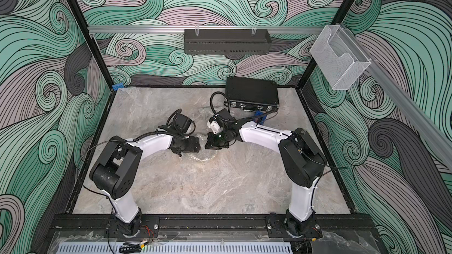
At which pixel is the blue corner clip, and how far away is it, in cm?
(115, 87), 124.5 cm
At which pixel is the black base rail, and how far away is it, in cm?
(105, 221), 76.0 cm
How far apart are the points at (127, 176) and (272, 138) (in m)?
0.40
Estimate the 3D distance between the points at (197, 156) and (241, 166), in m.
0.21
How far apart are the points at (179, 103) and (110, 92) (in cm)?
47.4
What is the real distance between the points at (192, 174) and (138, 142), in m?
0.43
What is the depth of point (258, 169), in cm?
90.2
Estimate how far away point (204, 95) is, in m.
1.20
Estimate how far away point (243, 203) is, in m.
0.81
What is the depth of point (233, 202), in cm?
81.3
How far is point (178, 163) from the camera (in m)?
0.92
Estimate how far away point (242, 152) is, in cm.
95.3
